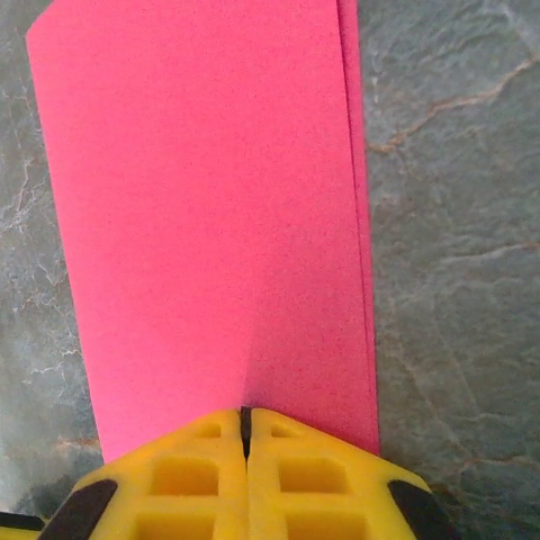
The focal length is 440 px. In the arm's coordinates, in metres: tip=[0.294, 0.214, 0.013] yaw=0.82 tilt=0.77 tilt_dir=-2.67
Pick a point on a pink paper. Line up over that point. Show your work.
Pink paper: pixel (204, 137)
Spot straight below the gripper: (256, 430)
Error right in the picture: about -0.014 m
Error up in the picture: about 0.061 m
Picture right, in the arm's axes = (cos(yaw), sin(yaw)) = (cos(0.82), sin(0.82)) = (0.682, 0.731)
Picture up, in the arm's axes = (-sin(yaw), cos(yaw)) = (-0.731, 0.682)
Move = error right * picture right + error up * picture up = -0.014 * (0.682, 0.731) + 0.061 * (-0.731, 0.682) = (-0.054, 0.031) m
Target = tip + move = (0.294, 0.214) + (-0.054, 0.031) = (0.240, 0.245) m
Distance to move = sqrt((-0.054)^2 + 0.031^2) = 0.062 m
Already lined up (within 0.02 m)? 0.062 >= 0.02, so no
